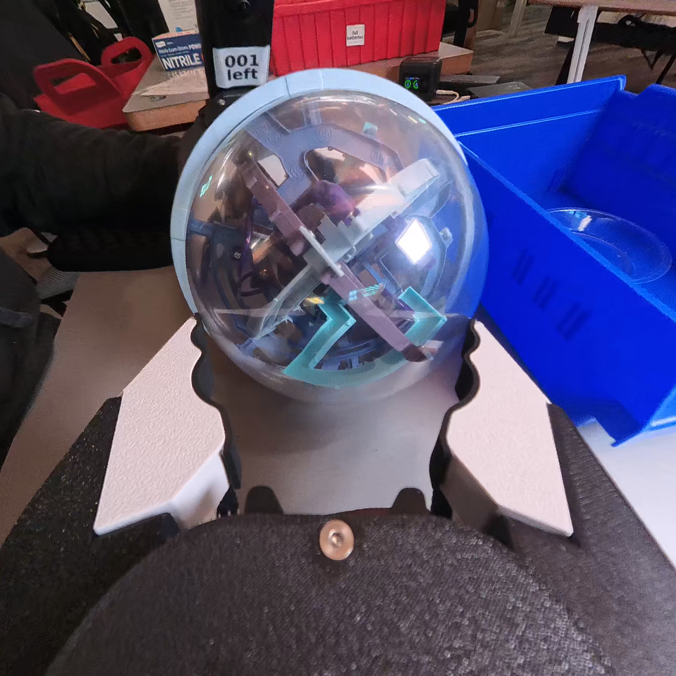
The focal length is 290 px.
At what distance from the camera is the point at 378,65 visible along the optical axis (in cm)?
63.0

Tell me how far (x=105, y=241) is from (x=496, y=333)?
1.360ft

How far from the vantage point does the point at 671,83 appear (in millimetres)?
2114

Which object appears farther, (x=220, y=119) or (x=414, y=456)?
(x=414, y=456)

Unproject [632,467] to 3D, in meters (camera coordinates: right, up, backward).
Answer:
(0.172, -0.076, -0.169)

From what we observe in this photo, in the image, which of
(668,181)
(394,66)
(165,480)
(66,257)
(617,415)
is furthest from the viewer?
(394,66)

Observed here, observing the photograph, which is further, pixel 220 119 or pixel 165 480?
pixel 220 119

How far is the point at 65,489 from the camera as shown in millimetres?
61

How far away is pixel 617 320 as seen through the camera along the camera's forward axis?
131mm

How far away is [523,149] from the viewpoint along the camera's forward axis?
30.9 cm

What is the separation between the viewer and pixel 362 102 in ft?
0.36

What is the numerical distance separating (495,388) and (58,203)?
1.474 feet

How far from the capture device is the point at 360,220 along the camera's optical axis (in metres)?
0.11

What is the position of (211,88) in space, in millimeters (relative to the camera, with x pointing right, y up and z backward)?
(-97, 191, -222)

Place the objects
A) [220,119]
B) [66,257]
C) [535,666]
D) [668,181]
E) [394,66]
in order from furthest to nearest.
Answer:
[394,66]
[66,257]
[668,181]
[220,119]
[535,666]

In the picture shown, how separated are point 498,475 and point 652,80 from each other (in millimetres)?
3903

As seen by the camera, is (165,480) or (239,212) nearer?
(165,480)

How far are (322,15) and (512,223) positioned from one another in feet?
2.33

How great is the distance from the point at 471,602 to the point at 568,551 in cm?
2.3

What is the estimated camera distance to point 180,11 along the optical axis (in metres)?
0.82

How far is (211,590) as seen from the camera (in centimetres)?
4.4

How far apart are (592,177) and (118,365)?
510 mm

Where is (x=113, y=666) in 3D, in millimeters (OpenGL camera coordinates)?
(-29, -43, -38)
